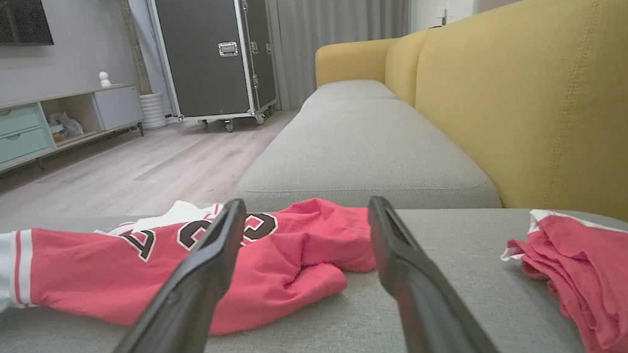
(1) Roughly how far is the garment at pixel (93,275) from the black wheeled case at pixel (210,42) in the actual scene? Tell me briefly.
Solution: Straight-line distance, the garment at pixel (93,275) to the black wheeled case at pixel (210,42): 2528 millimetres.
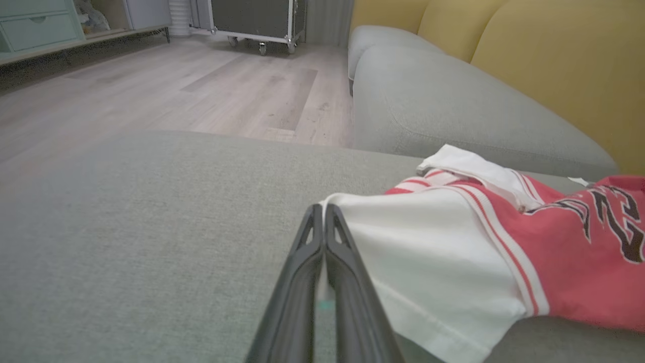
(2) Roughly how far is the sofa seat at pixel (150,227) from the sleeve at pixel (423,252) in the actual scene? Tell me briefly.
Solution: Straight-line distance, the sofa seat at pixel (150,227) to the sleeve at pixel (423,252): 196 millimetres.
